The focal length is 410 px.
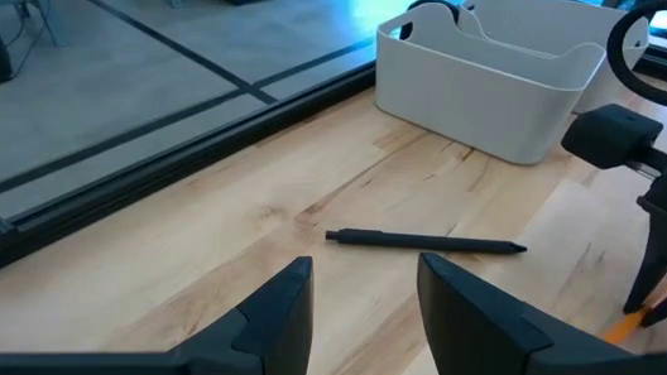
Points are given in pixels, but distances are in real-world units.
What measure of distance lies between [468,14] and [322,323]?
39.0cm

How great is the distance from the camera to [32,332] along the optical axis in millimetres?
224

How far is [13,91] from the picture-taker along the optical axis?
6.511 feet

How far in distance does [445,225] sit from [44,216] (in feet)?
0.93

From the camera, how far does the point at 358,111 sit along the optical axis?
0.44 m

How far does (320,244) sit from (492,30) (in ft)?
1.45

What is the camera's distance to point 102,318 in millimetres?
233

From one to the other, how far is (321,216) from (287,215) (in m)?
0.03

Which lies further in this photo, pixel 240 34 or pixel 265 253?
pixel 240 34

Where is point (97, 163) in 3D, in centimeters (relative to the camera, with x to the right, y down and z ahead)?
(-93.5, -9.5, 160.0)

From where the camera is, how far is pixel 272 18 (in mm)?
2904

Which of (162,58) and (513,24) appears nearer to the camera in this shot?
(513,24)

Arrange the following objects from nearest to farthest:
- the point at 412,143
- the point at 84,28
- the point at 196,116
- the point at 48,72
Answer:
the point at 412,143
the point at 196,116
the point at 48,72
the point at 84,28

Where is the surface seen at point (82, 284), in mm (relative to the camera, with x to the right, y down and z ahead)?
(-157, 61, 250)

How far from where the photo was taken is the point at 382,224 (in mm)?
312

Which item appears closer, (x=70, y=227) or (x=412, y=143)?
(x=70, y=227)

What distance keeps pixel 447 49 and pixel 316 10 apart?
111.41 inches

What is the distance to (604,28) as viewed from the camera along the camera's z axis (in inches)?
19.70

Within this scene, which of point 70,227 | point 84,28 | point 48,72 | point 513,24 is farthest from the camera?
point 84,28

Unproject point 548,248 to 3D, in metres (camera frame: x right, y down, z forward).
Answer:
(0.160, 0.045, 0.305)

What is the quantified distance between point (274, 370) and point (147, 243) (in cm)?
24.9

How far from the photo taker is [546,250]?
30.2 cm

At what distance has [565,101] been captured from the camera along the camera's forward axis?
330mm
